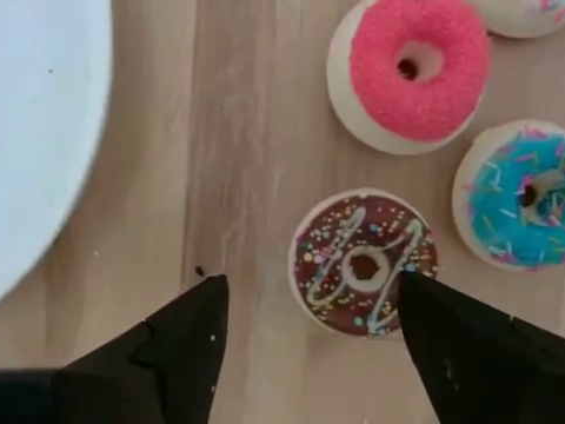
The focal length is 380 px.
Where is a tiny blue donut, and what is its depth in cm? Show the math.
Position in the image: (532, 192)
Edge pixels: (533, 121), (533, 269)
Size in the image = 269 - 121 = 148 px
Physical size ≈ 4.9 cm
Depth = focal length * physical size / size in the image = 380 * 4.9 / 148 = 12.6 cm
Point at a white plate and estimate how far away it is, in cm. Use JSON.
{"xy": [4, 60], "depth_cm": 11.8}
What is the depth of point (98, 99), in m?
0.112
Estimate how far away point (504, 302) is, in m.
0.143
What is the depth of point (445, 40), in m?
0.112
